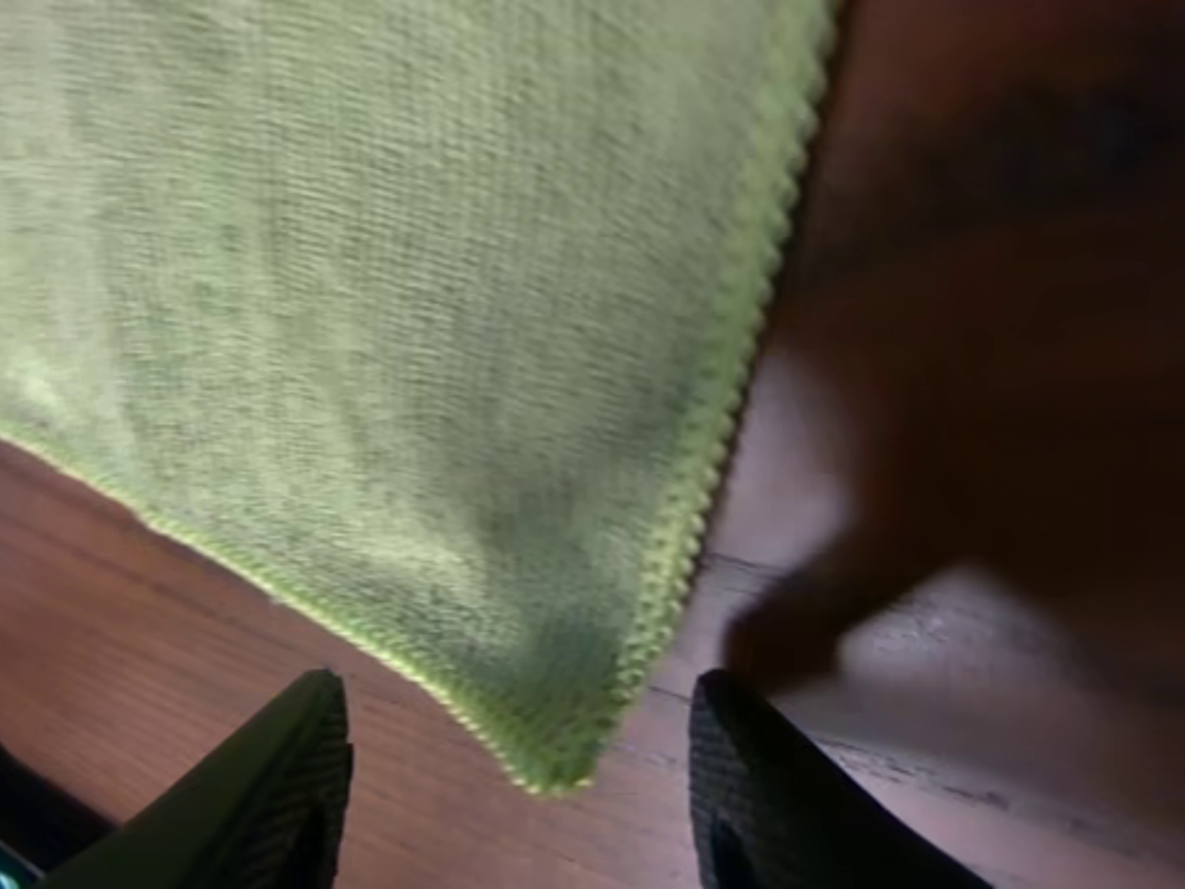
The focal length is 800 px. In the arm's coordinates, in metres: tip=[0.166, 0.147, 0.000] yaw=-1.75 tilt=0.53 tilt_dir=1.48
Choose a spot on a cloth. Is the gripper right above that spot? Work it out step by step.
Cloth: at (317, 258)
Going straight down, the gripper lands at: (545, 687)
Offset right in the image ≈ -0.039 m
Offset up in the image ≈ 0.048 m
Image right, in the arm's axes = (cos(yaw), sin(yaw)) = (cos(-1.75), sin(-1.75)) = (-0.178, -0.984)
Image up, in the arm's axes = (-sin(yaw), cos(yaw)) = (0.984, -0.178)
Move = offset right × image right + offset up × image up = -0.039 × (-0.178, -0.984) + 0.048 × (0.984, -0.178) = (0.054, 0.030) m
Target = tip + move = (0.166, 0.147) + (0.054, 0.030) = (0.220, 0.177) m
Length of the move = √(0.054² + 0.030²) = 0.062 m
Lined up (within 0.02 m)? 0.062 ≥ 0.02, so no
